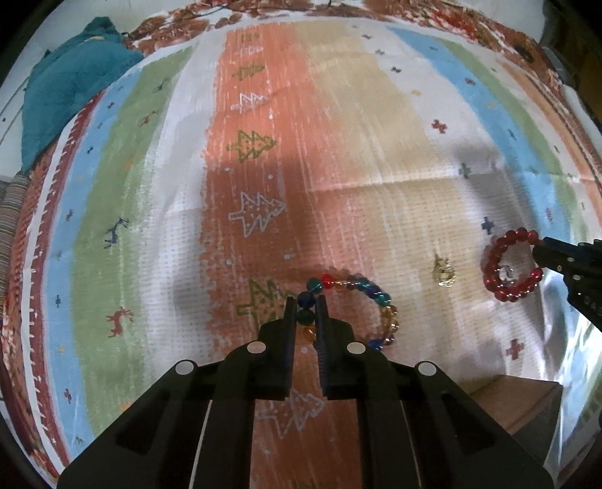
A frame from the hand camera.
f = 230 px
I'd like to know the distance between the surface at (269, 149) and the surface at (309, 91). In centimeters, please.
9.4

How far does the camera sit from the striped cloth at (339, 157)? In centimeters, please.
17.8

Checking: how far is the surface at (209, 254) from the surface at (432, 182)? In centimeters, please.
18.7

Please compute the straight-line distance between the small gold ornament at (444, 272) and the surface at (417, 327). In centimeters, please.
4.7

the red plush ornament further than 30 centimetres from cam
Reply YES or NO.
Not found

